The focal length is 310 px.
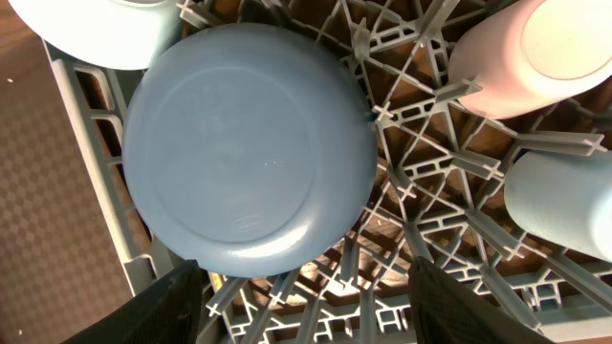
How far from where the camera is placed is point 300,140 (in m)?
0.196

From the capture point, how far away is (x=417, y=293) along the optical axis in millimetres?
84

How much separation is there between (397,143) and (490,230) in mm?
99

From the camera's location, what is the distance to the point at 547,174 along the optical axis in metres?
0.208

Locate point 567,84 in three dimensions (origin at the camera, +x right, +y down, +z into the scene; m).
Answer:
(0.136, -0.044, 0.158)

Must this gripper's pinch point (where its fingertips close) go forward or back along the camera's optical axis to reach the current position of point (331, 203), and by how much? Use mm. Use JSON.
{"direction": "forward", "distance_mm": 111}

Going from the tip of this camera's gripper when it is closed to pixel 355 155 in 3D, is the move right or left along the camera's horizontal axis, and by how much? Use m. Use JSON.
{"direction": "right", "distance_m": 0.035}

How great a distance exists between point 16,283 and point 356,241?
43.5cm

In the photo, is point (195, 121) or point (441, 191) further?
point (441, 191)

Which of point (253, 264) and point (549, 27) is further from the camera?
point (253, 264)

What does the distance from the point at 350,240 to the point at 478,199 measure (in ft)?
0.375

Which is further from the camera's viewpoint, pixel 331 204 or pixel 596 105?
pixel 596 105

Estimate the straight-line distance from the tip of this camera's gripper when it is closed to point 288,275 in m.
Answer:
0.158

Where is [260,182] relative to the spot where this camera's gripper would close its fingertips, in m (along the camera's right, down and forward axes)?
(-0.027, -0.027, 0.108)

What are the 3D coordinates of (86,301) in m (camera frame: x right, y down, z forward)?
(-0.263, 0.159, 0.374)

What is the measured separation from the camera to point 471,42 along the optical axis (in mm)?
206

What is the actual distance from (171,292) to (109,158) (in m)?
0.218

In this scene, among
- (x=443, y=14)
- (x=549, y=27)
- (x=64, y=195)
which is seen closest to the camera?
(x=549, y=27)

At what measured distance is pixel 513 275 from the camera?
269 mm

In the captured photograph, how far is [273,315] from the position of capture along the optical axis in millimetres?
300

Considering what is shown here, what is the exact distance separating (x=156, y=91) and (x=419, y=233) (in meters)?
0.232

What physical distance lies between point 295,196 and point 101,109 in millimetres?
190

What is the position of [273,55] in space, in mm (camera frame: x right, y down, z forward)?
(-18, -72, 195)

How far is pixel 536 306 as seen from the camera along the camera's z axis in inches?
10.24

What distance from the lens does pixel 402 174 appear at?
0.843 feet

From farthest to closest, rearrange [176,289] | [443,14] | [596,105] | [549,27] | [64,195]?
[64,195] > [596,105] > [443,14] > [549,27] > [176,289]

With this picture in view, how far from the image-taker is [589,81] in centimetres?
15.7
